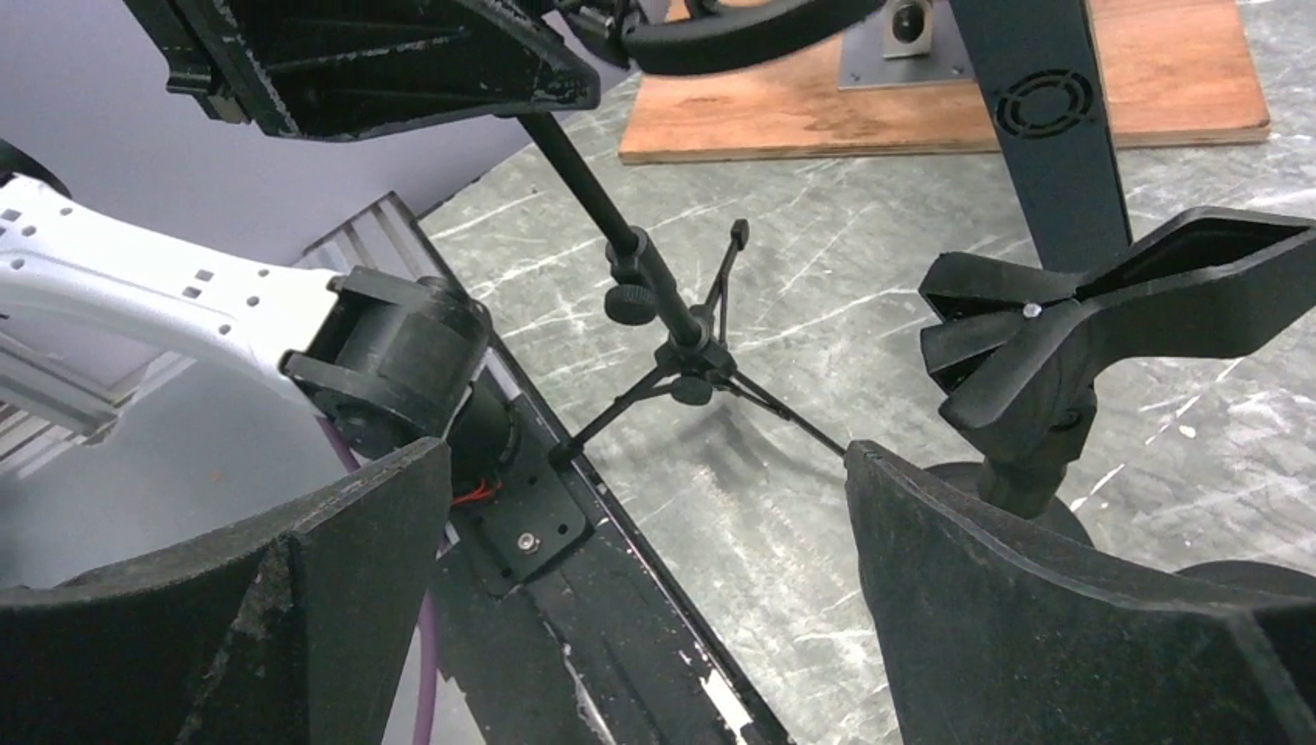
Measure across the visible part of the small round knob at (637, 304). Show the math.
Real span: about 2.2 cm
Opposite edges: (606, 304), (655, 304)
Apparent span = 655 - 606 = 49 px
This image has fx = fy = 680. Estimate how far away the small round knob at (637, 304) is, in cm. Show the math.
Distance = focal length * real span / apparent span = 680 * 2.2 / 49 = 30.5 cm
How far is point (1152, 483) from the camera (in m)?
0.336
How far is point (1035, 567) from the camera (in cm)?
7.6
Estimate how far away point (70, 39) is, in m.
0.431
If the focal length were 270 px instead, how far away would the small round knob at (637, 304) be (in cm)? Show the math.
Distance = focal length * real span / apparent span = 270 * 2.2 / 49 = 12.1 cm
